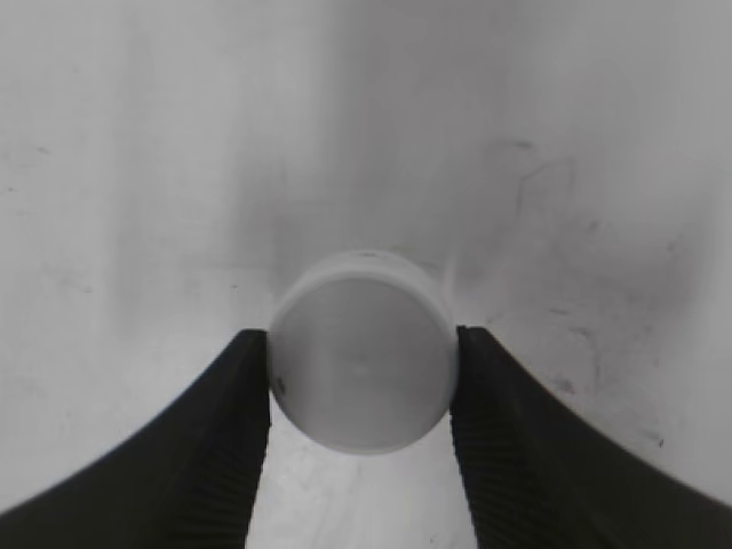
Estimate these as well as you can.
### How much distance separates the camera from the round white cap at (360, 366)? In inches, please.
4.4 in

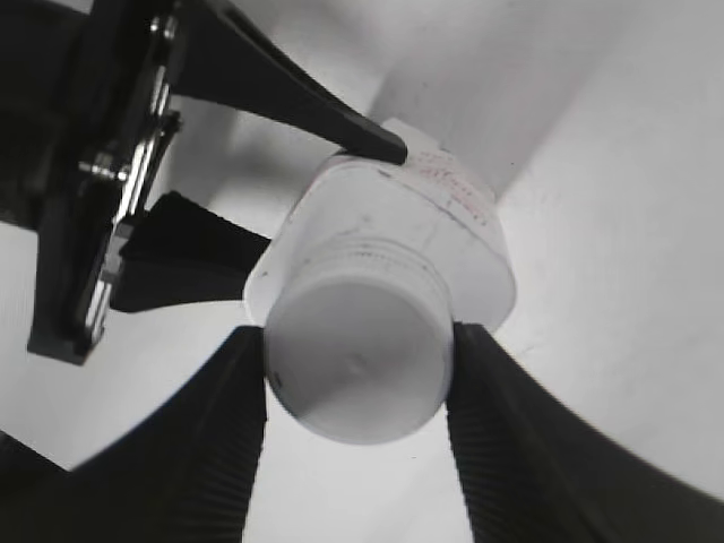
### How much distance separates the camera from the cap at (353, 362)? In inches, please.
4.5 in

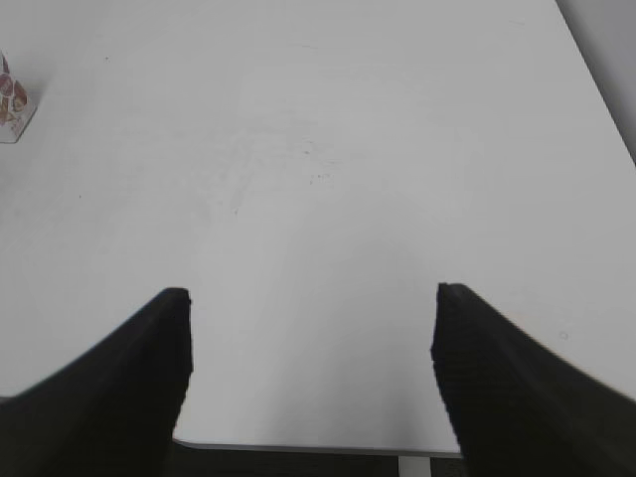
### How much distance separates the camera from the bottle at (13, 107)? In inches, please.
18.2 in

